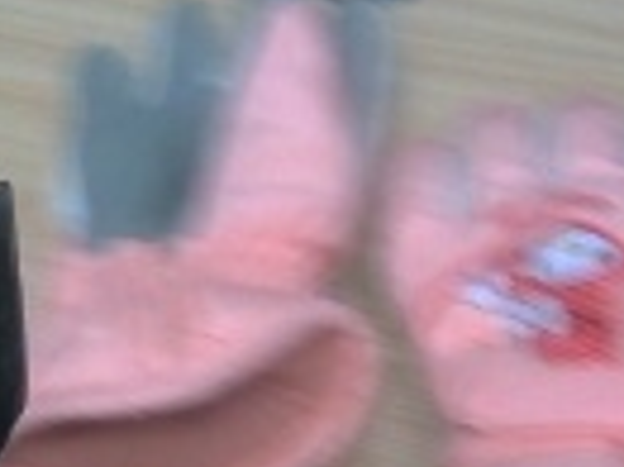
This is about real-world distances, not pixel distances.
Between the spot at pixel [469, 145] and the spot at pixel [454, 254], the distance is 51 millimetres.
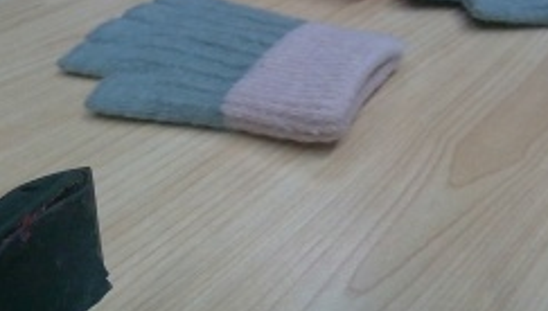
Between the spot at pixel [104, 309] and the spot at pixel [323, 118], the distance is 101 millimetres.
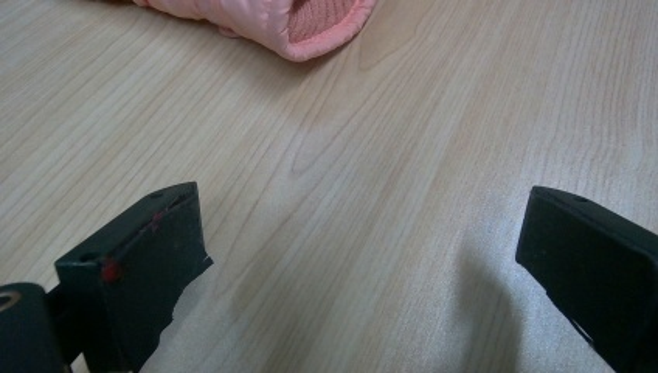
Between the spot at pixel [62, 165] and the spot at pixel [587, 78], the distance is 222 millimetres.
